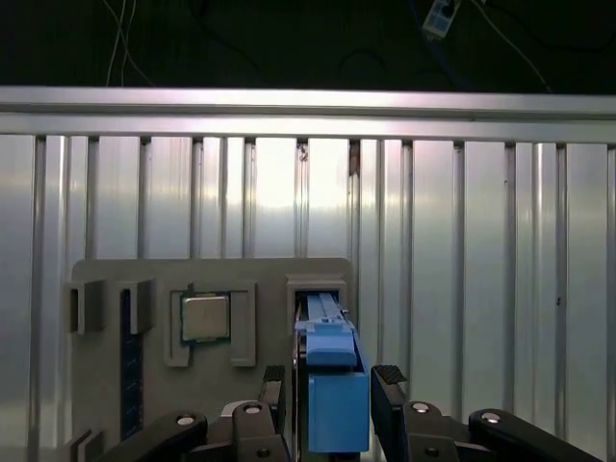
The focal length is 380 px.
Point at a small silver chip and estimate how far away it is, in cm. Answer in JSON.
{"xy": [204, 312], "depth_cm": 27.0}
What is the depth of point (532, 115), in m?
0.294
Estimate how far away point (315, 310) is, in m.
0.201
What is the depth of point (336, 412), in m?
0.128
